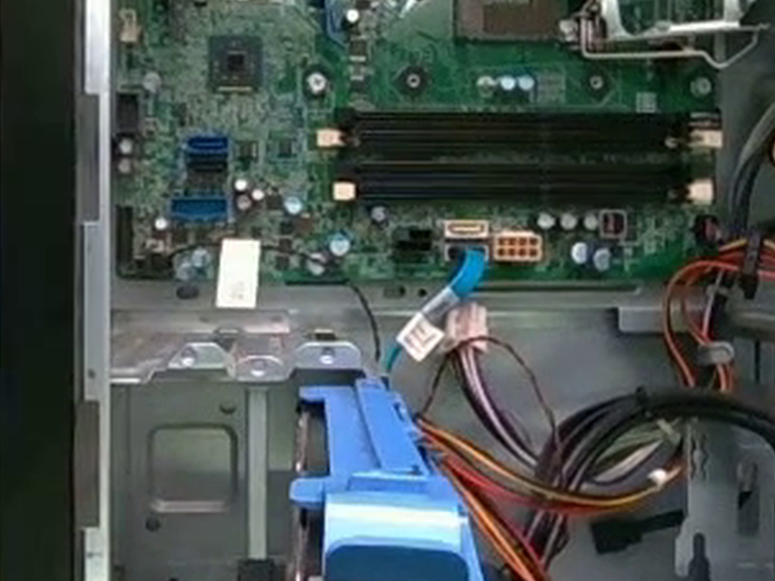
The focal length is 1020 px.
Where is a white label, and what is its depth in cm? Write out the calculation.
Location: (239, 254)
Endpoints: (234, 309), (241, 238)
Apparent size = √((241 − 234)² + (309 − 238)²) = 71 px
True size ≈ 2.5 cm
Depth = focal length × true size / apparent size = 1020 × 2.5 / 71 = 35.9 cm
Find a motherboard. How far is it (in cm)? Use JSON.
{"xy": [356, 88], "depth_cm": 40.7}
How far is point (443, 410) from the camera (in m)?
0.413
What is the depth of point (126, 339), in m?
0.397
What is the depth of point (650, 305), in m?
0.418
